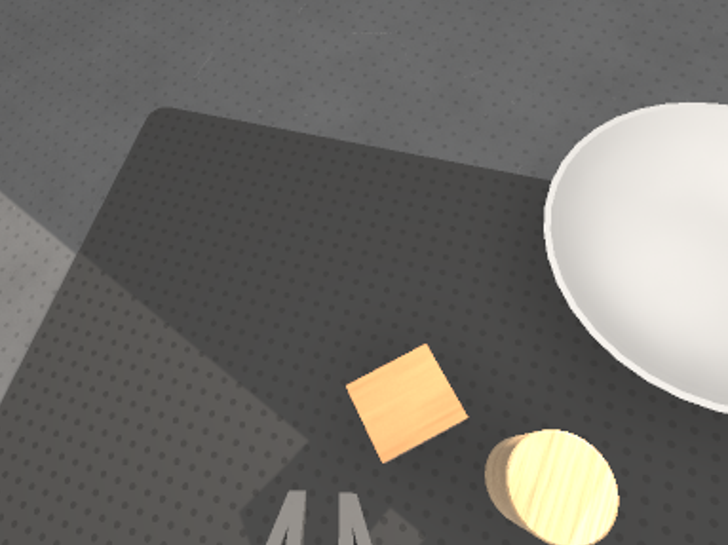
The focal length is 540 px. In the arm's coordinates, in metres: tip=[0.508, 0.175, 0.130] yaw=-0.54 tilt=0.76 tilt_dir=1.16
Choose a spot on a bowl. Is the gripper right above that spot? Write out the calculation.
Bowl: at (709, 255)
Going straight down, the gripper lands at: (365, 479)
Error right in the image ≈ 0.172 m
Error up in the image ≈ 0.108 m
Image right, in the arm's axes = (cos(yaw), sin(yaw)) = (cos(-0.54), sin(-0.54)) = (0.858, -0.514)
Image up, in the arm's axes = (-sin(yaw), cos(yaw)) = (0.514, 0.858)
Move = error right * image right + error up * image up = 0.172 * (0.858, -0.514) + 0.108 * (0.514, 0.858) = (0.203, 0.004) m
New position = tip + move = (0.508, 0.175) + (0.203, 0.004) = (0.711, 0.179) m
Distance to move = sqrt(0.203^2 + 0.004^2) = 0.203 m
Lined up (within 0.02 m)? 0.203 >= 0.02, so no
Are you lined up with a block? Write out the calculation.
Block: at (405, 403)
Going straight down, the gripper lands at: (365, 479)
Error right in the image ≈ 0.020 m
Error up in the image ≈ 0.032 m
Image right, in the arm's axes = (cos(yaw), sin(yaw)) = (cos(-0.54), sin(-0.54)) = (0.858, -0.514)
Image up, in the arm's axes = (-sin(yaw), cos(yaw)) = (0.514, 0.858)
Move = error right * image right + error up * image up = 0.020 * (0.858, -0.514) + 0.032 * (0.514, 0.858) = (0.034, 0.017) m
New position = tip + move = (0.508, 0.175) + (0.034, 0.017) = (0.542, 0.192) m
Distance to move = sqrt(0.034^2 + 0.017^2) = 0.038 m
Lined up (within 0.02 m)? 0.038 >= 0.02, so no
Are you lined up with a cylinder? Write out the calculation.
Cylinder: at (554, 487)
Going straight down, the gripper lands at: (365, 479)
Error right in the image ≈ 0.070 m
Error up in the image ≈ 0.004 m
Image right, in the arm's axes = (cos(yaw), sin(yaw)) = (cos(-0.54), sin(-0.54)) = (0.858, -0.514)
Image up, in the arm's axes = (-sin(yaw), cos(yaw)) = (0.514, 0.858)
Move = error right * image right + error up * image up = 0.070 * (0.858, -0.514) + 0.004 * (0.514, 0.858) = (0.062, -0.033) m
New position = tip + move = (0.508, 0.175) + (0.062, -0.033) = (0.570, 0.142) m
Distance to move = sqrt(0.062^2 + (-0.033)^2) = 0.070 m
Lined up (within 0.02 m)? 0.070 >= 0.02, so no
